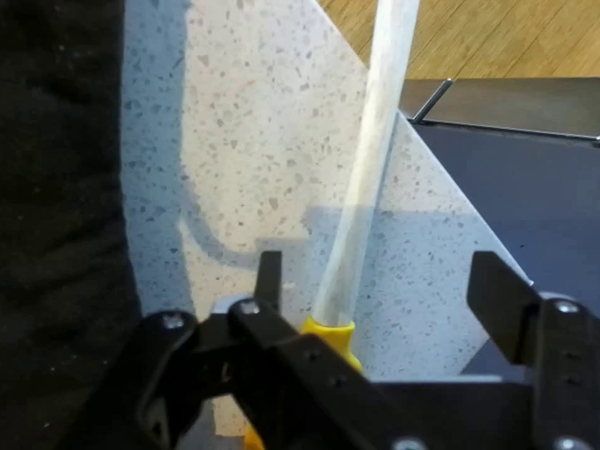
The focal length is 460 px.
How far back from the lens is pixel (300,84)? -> Approximately 0.202 m
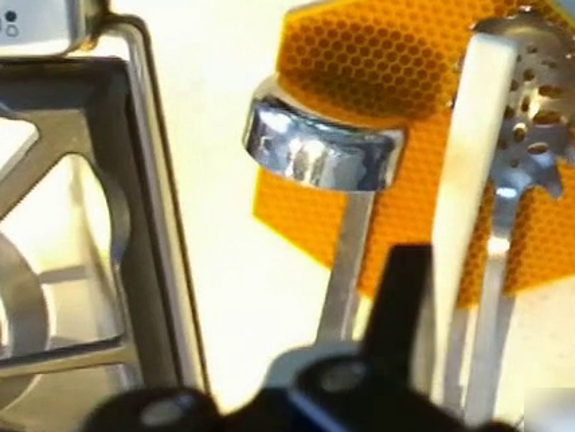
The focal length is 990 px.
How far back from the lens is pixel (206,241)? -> Approximately 0.485 m
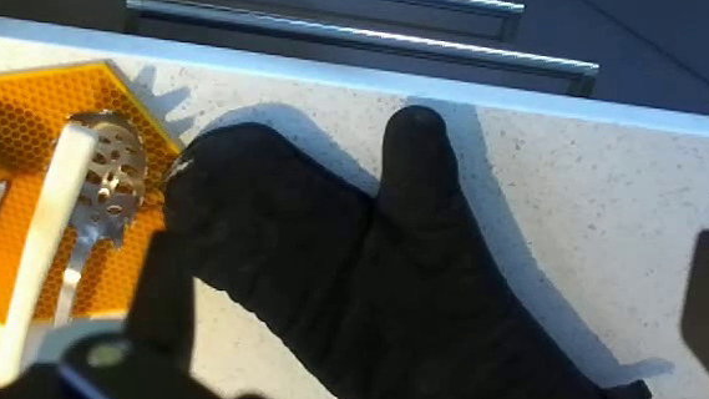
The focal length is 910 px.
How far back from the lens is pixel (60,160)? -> Approximately 0.489 m
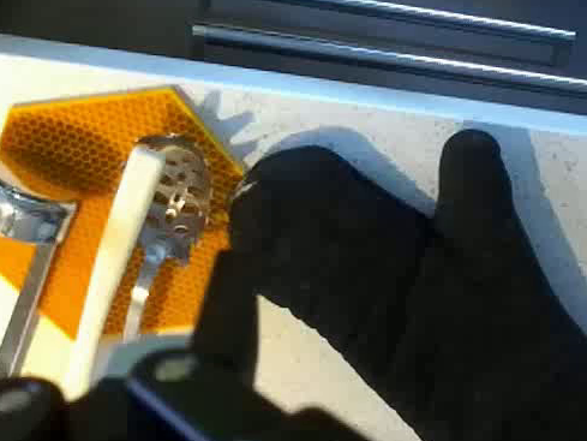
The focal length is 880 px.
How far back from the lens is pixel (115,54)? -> Approximately 0.542 m
